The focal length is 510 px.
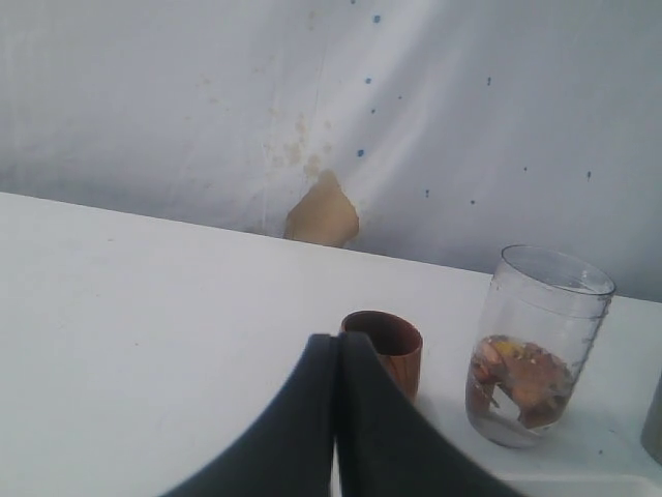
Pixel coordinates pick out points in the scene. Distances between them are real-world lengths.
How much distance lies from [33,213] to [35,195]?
0.426 feet

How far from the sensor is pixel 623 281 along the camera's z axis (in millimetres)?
798

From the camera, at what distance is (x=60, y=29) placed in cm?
72.0

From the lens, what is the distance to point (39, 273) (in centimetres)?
55.1

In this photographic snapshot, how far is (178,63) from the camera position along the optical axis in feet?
2.388

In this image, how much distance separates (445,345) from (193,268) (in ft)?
1.014

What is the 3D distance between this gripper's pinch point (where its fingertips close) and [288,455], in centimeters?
5.1

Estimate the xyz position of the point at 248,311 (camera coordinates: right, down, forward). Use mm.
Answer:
(-88, 92, 551)

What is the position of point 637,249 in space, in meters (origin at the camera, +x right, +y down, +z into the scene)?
(0.466, 0.035, 0.779)

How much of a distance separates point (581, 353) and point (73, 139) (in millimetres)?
730

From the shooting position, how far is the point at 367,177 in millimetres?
766

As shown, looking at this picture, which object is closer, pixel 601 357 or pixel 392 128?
pixel 601 357

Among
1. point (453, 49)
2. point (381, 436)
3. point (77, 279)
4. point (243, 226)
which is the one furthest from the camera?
point (243, 226)

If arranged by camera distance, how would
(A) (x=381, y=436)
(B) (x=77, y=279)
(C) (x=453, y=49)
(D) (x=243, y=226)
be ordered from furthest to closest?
(D) (x=243, y=226) > (C) (x=453, y=49) > (B) (x=77, y=279) > (A) (x=381, y=436)

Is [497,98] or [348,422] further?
[497,98]

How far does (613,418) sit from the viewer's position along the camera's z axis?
18.88 inches

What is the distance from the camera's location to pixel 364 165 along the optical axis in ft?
2.494

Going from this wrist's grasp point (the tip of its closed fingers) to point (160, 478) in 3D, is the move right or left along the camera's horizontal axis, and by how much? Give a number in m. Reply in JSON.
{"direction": "left", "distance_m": 0.112}

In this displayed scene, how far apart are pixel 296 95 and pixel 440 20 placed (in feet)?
0.723

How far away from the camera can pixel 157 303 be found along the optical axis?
53.5cm

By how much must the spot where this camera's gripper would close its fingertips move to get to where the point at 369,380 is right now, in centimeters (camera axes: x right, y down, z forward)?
(0.5, -0.4, -2.8)

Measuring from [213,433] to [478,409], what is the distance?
0.212m

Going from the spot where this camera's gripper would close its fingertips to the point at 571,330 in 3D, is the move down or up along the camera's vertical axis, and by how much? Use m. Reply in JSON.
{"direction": "down", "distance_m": 0.043}

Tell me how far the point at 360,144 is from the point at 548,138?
0.267 metres

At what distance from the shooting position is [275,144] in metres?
0.760

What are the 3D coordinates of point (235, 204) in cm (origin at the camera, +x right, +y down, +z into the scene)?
(-14.8, -3.4, 79.5)

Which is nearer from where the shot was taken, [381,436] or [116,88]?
[381,436]
